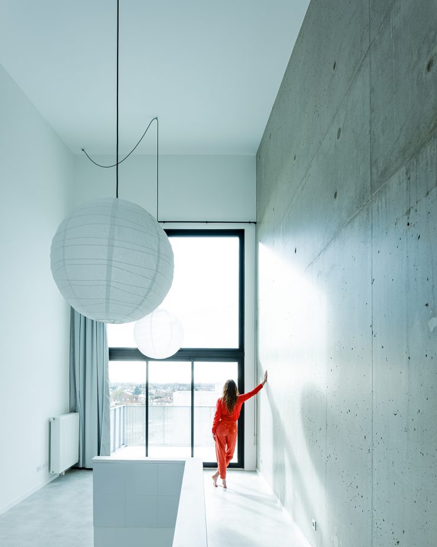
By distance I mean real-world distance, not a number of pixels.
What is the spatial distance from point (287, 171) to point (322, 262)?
1.54 m

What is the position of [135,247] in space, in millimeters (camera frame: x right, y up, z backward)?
(-350, 110, -2341)

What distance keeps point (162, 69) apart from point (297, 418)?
10.8ft

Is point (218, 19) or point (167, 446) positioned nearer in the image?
point (218, 19)

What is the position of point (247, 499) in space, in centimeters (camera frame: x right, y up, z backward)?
(26, -206, -500)

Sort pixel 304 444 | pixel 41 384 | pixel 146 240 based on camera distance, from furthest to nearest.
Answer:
pixel 41 384 > pixel 304 444 > pixel 146 240

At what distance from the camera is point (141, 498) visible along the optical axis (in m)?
3.90

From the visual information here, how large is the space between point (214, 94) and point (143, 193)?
2.09 metres

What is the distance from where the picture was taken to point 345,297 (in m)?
2.78

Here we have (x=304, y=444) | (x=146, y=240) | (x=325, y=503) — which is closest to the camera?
(x=146, y=240)

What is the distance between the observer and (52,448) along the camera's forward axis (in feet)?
20.2

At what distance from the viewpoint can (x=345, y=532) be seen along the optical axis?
2.69m

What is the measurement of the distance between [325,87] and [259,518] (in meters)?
3.22

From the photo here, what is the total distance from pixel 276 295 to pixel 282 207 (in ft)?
2.84

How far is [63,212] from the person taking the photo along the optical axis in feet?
22.8

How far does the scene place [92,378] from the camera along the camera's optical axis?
6.97 metres

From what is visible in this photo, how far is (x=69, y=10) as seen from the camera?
165 inches

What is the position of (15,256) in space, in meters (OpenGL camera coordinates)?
(-1.98, 0.16, -5.42)

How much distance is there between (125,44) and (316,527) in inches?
155

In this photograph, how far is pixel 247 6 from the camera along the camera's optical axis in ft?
13.6

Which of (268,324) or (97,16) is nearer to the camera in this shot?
(97,16)

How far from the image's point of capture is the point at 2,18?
4317 mm

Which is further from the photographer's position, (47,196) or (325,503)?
(47,196)
